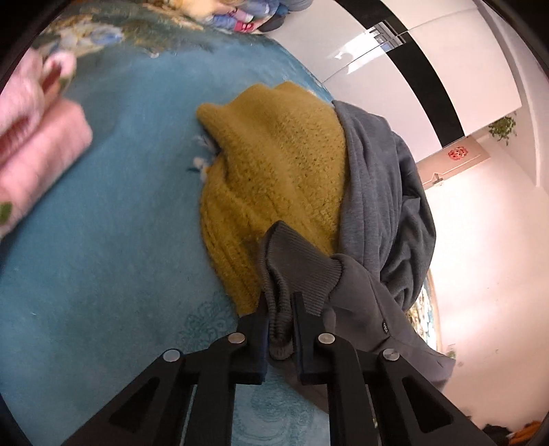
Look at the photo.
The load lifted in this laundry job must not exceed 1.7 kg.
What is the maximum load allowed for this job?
The maximum load allowed is 1.7 kg.
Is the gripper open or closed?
Open
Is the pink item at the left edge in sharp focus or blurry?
Slightly blurry
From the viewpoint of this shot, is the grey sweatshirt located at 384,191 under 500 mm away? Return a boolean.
True
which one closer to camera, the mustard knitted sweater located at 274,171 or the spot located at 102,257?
The spot located at 102,257
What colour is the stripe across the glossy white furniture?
Black
